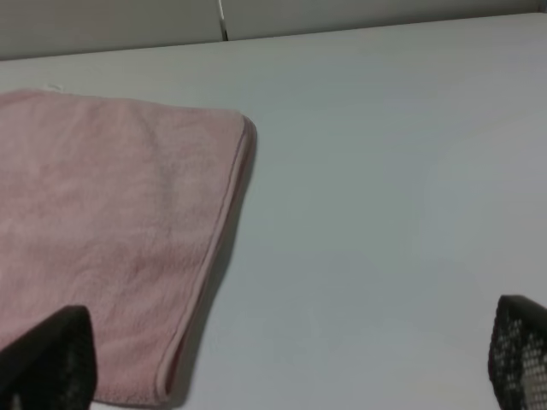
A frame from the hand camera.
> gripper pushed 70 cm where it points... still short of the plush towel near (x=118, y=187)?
No
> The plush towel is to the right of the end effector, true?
No
